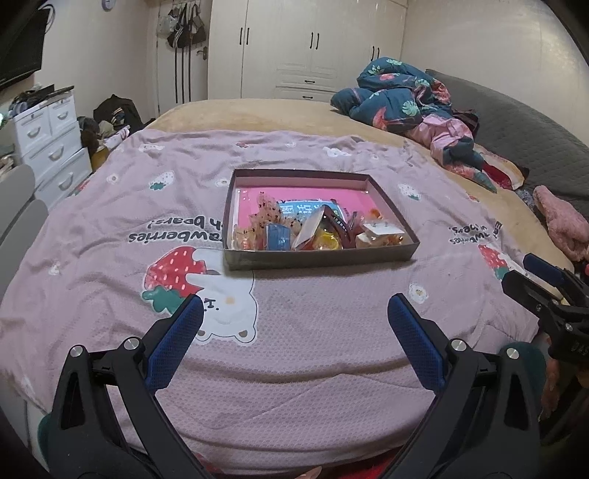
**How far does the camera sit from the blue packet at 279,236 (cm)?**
30.4 cm

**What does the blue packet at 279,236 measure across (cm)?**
3.3 cm

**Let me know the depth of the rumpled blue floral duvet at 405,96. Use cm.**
99.9 cm

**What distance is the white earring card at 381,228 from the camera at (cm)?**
34.0 cm

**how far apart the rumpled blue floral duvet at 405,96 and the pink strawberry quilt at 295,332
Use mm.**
1335 mm

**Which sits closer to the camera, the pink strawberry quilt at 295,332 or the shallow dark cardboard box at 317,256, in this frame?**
the pink strawberry quilt

